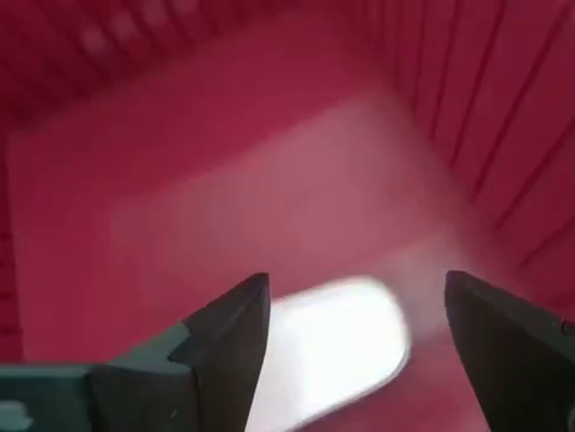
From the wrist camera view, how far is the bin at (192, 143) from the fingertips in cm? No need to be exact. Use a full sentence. Distance from the claw tips to the bin is estimated at 34 cm.
